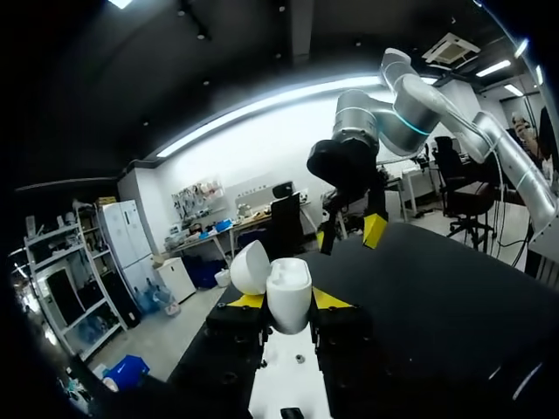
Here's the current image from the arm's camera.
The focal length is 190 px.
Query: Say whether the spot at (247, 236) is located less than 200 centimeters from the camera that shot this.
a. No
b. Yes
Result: a
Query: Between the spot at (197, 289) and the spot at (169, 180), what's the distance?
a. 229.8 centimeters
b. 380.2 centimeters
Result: a
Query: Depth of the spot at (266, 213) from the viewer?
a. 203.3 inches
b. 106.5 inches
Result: b
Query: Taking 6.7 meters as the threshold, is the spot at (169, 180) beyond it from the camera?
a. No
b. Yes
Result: a
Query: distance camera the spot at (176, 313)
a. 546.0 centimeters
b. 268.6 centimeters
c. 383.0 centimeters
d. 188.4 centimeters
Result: d
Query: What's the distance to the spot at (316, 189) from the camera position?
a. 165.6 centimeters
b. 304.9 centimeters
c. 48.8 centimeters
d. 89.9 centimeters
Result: b
